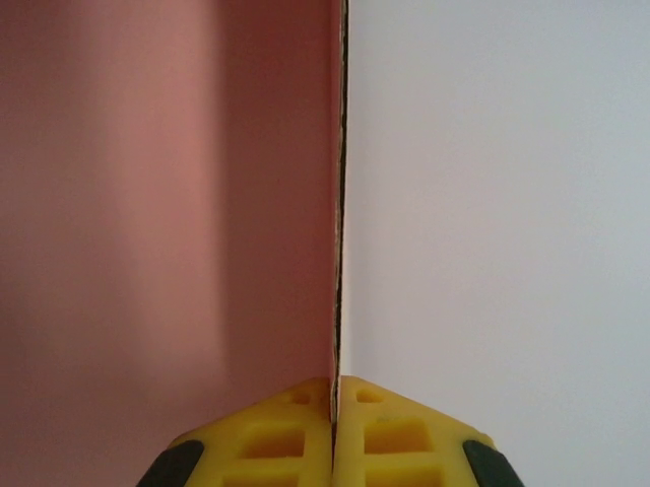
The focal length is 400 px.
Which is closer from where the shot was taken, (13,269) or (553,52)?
(13,269)

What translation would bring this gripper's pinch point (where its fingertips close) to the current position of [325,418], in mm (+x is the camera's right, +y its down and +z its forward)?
(-1, -4, -23)

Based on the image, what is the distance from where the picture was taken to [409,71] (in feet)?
1.658

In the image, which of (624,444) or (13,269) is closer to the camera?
(13,269)

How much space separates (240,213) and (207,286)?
2.1 centimetres

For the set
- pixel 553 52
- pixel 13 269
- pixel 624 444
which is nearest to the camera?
pixel 13 269

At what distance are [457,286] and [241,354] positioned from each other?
0.488m

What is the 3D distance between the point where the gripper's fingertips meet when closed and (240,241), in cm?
4.4

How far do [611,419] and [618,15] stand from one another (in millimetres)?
493

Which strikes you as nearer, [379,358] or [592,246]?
[592,246]

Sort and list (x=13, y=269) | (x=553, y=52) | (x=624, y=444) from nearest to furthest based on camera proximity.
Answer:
1. (x=13, y=269)
2. (x=553, y=52)
3. (x=624, y=444)

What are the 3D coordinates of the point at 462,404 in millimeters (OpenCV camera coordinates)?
(202, 240, 586)

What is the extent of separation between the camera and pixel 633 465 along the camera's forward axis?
0.524 m

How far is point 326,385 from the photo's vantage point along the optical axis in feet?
0.281

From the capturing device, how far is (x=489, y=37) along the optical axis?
0.468 metres

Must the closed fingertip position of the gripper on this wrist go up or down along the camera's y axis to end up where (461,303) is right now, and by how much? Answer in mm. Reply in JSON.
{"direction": "down", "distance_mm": 50}

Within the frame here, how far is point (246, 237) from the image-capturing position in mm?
103

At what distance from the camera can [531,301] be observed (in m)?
0.521

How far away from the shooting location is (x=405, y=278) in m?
0.571

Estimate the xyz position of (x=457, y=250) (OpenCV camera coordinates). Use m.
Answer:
(0.178, 0.010, 0.538)

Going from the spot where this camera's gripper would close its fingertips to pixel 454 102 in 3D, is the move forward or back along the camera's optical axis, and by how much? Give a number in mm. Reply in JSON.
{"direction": "forward", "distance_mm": 404}

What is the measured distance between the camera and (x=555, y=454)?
21.91 inches

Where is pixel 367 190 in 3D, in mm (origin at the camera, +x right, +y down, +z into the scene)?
(57, -74, 558)

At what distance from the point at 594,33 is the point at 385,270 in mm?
372

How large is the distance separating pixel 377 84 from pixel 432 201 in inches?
6.73

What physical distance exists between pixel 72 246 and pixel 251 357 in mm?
51

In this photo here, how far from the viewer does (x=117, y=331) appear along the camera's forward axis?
0.096 metres
